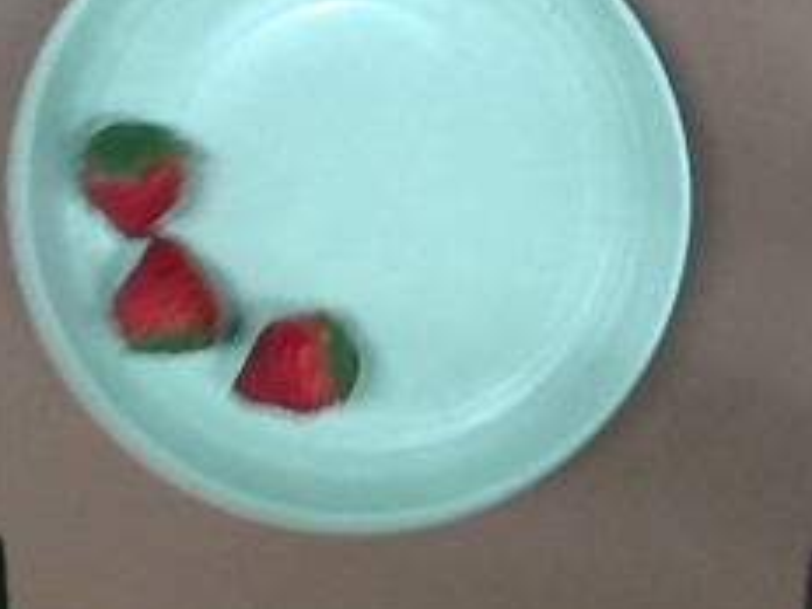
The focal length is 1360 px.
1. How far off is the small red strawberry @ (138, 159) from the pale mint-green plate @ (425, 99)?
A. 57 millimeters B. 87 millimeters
B.
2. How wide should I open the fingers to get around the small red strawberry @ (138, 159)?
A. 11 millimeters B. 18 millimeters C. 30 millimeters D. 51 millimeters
C.
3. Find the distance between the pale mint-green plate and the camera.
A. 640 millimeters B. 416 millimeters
B.
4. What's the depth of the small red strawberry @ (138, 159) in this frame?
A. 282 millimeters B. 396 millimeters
B.
